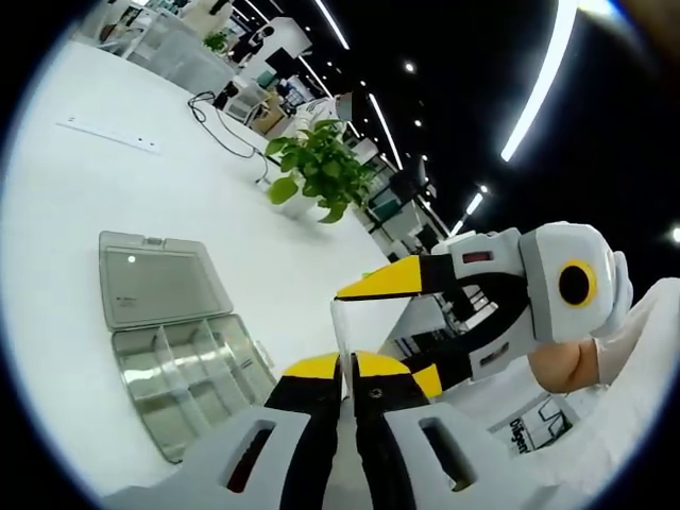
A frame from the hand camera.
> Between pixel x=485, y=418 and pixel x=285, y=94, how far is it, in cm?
~617 centimetres
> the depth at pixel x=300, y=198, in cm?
~64 centimetres
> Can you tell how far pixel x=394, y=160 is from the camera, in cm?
~549 centimetres
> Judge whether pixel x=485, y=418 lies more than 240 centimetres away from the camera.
no
